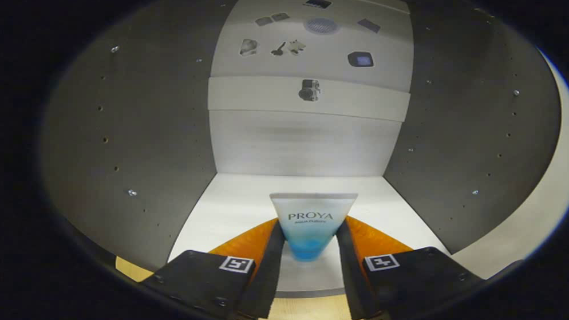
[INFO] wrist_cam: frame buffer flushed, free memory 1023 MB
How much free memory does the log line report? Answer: 1023 MB
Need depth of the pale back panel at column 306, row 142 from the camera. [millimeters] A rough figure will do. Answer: 377 mm
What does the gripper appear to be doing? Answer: It appears to be picking up or holding a tube.
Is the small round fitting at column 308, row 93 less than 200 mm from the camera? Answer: No
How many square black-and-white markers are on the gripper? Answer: Two markers
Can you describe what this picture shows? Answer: A wide-angle view shows a gripper with orange and black fingers at a white and blue tube, inside a space with dark side walls and a pale back panel.
